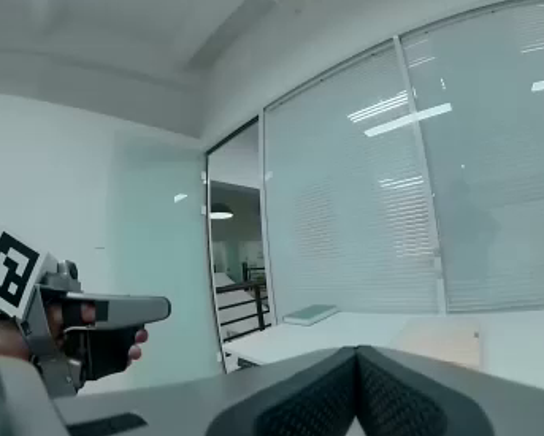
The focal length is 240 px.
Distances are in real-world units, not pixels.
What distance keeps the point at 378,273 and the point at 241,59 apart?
2.336 meters

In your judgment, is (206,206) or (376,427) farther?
(206,206)

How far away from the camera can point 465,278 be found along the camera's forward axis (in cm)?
74.0

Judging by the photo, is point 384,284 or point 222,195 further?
point 222,195

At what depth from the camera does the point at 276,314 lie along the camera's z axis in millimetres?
1586

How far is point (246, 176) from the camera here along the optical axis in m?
2.188

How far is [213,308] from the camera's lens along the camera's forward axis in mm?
2304

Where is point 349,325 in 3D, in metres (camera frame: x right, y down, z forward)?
(0.313, 0.471, 0.941)

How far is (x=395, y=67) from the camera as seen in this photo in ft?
3.454

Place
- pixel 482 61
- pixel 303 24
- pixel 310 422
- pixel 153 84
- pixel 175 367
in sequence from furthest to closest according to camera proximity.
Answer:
pixel 153 84
pixel 175 367
pixel 303 24
pixel 482 61
pixel 310 422

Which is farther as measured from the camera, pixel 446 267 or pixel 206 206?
pixel 206 206

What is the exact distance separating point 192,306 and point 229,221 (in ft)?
2.942

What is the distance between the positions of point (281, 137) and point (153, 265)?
153.6 centimetres

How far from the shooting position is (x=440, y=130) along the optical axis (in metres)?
0.857

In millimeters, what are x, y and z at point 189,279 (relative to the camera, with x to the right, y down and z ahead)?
(-774, 556, 2261)

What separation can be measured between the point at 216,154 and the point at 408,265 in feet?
7.177

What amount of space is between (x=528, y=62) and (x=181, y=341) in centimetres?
304.7

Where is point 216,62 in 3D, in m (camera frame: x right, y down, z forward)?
(-0.743, -1.793, 2.666)

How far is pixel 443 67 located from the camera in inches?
33.24

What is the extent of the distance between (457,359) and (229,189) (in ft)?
8.063

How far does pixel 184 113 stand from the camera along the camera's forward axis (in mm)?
2609

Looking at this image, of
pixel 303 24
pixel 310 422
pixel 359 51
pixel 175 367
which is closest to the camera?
pixel 310 422

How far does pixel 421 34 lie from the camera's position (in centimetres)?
93.3
